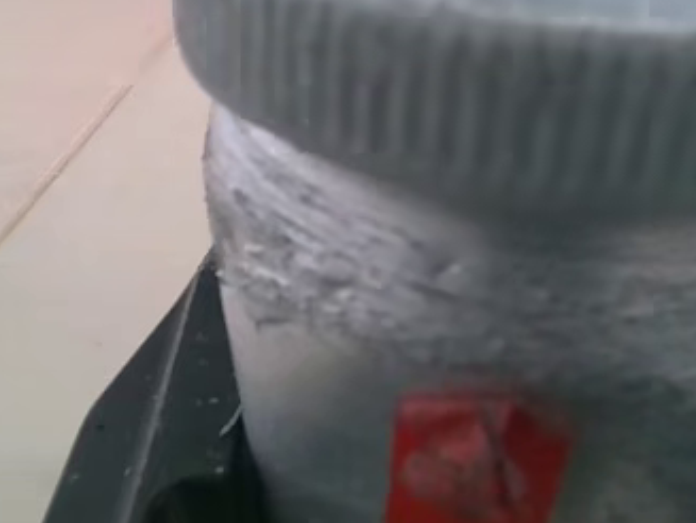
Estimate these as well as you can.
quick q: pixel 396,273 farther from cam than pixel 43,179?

No.

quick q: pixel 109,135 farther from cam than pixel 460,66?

Yes.

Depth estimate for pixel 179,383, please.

~2.6 inches.

